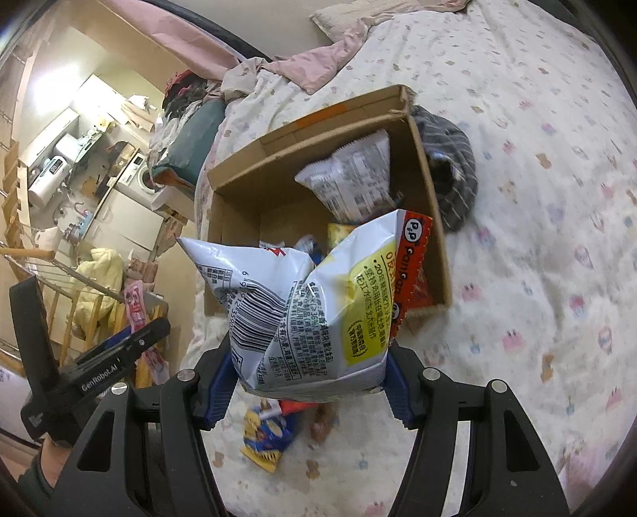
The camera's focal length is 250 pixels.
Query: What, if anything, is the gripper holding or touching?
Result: The gripper is holding a crinkled, silvery-white package with printed text and a yellow panel.
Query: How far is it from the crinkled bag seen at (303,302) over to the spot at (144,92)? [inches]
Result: 141.9 inches
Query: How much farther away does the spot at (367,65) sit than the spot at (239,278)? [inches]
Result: 16.3 inches
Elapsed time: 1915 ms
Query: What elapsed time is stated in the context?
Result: The stated elapsed time is 1915 ms.
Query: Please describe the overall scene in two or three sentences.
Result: The photograph shows an indoor space seen through a wide-angle lens, with a bed covered by a pale sheet bearing small printed motifs. An open cardboard box and several packages are on the bed, and a black gripper is in the foreground. A kitchen area with a washing machine and wooden chairs is visible on the left.
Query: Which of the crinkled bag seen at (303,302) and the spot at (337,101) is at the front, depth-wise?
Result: the crinkled bag seen at (303,302)
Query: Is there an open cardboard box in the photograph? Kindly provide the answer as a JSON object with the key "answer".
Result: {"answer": "yes"}
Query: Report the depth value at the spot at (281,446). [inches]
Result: 9.0 inches
